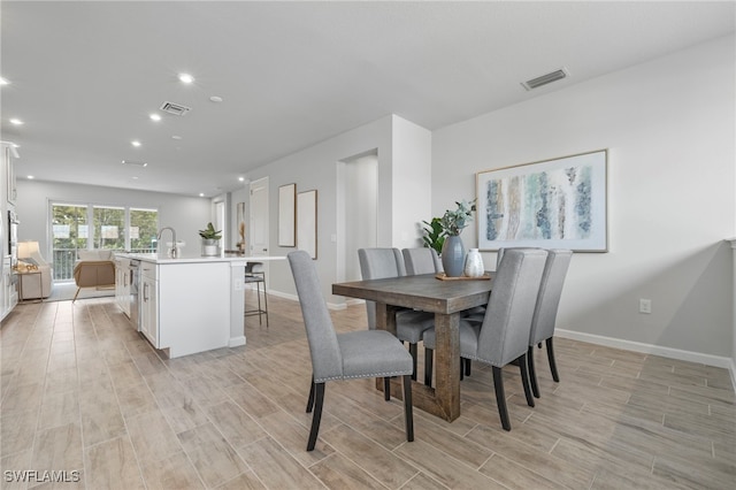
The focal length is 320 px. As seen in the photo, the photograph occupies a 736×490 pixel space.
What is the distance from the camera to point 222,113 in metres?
4.07

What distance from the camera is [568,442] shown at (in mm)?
1598

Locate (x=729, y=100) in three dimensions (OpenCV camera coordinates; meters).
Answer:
(2.88, -1.15, 2.58)

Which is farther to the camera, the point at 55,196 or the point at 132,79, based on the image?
the point at 55,196

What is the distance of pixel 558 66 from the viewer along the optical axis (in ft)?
9.78

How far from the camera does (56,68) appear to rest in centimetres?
297

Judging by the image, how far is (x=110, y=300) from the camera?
5.69 meters

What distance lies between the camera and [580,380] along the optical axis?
2336 millimetres

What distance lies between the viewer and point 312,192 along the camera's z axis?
536 centimetres

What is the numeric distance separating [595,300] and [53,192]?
11740 millimetres

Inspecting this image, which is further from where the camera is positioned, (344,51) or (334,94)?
(334,94)

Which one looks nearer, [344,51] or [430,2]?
[430,2]

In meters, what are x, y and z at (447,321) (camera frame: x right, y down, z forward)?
(0.42, 0.40, 1.72)

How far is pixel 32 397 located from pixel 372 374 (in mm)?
2241

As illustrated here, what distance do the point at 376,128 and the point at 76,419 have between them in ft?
13.0

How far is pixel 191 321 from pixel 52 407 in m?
1.04

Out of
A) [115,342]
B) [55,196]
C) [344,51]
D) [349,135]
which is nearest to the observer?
[344,51]

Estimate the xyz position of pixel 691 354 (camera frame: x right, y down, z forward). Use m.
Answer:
(2.70, 0.92, 2.71)

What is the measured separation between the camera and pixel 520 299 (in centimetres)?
172

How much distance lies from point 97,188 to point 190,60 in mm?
8546

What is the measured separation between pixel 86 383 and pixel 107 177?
7443mm

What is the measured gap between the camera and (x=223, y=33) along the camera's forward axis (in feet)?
8.27

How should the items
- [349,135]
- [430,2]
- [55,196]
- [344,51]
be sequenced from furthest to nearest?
1. [55,196]
2. [349,135]
3. [344,51]
4. [430,2]
